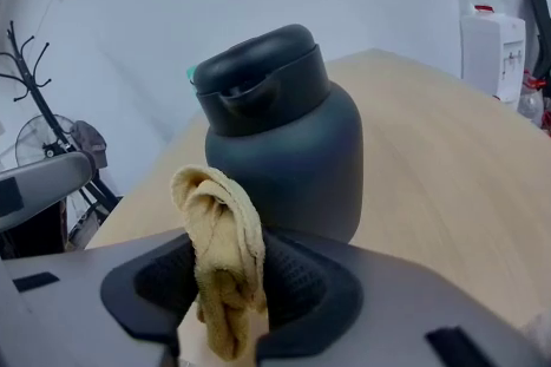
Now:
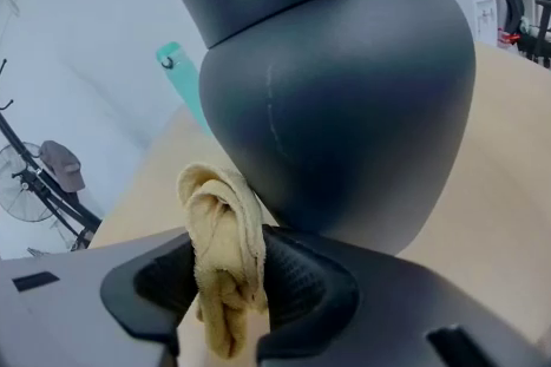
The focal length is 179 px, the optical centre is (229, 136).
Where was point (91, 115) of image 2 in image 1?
[122, 102]
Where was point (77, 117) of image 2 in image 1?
[108, 102]
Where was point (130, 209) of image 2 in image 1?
[147, 194]
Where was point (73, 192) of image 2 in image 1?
[96, 169]
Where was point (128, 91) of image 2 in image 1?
[158, 86]
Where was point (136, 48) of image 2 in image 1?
[171, 49]
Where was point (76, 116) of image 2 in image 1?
[107, 101]
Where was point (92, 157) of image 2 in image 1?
[117, 140]
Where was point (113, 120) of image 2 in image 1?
[142, 111]
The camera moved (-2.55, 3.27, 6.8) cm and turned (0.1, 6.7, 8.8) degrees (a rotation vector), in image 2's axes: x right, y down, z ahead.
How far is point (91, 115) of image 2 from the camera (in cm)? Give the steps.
In image 1: (122, 102)
Lens distortion: too large to triangulate
Depth: about 111.0 cm
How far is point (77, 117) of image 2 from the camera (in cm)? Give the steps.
In image 1: (108, 102)
Lens distortion: too large to triangulate
Depth: about 112.8 cm
